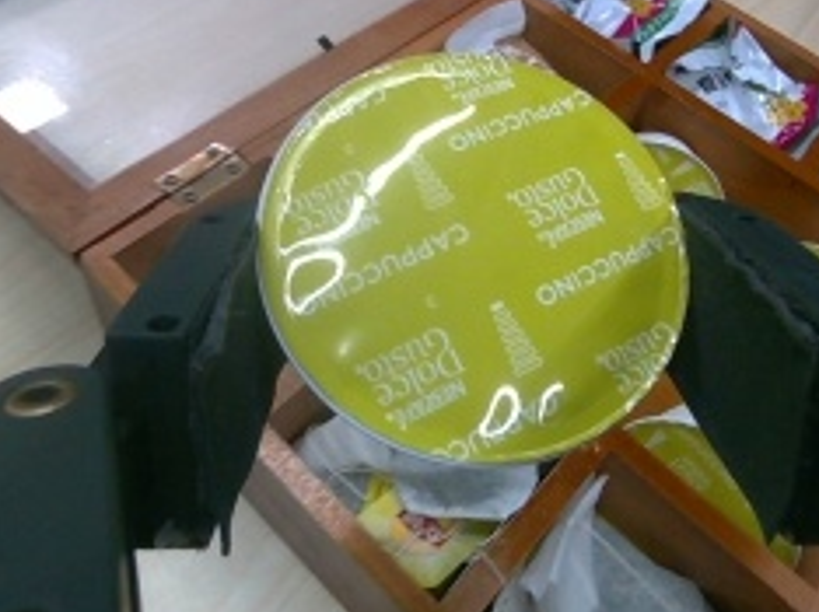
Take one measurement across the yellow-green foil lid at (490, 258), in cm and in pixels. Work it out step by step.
Actual span ≈ 5.2 cm
Edge pixels: (260, 258), (684, 258)
Span in pixels = 684 − 260 = 424 px
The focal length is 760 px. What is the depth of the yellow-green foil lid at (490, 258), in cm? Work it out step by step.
Distance from the camera = focal length × actual span / span in pixels = 760 × 5.2 / 424 = 9.3 cm
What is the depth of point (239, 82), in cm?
31.3
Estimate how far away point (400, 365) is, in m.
0.09
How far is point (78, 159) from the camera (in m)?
0.26
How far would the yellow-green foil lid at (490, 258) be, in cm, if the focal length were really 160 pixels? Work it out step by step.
Distance from the camera = focal length × actual span / span in pixels = 160 × 5.2 / 424 = 2.0 cm
